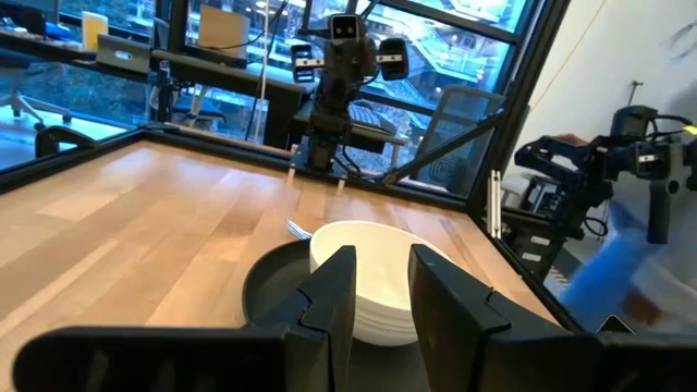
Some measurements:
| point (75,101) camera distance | 282.1 centimeters. |
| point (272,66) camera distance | 110.0 centimeters. |
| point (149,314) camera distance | 30.7 centimeters. |
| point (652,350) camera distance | 3.4 centimeters. |
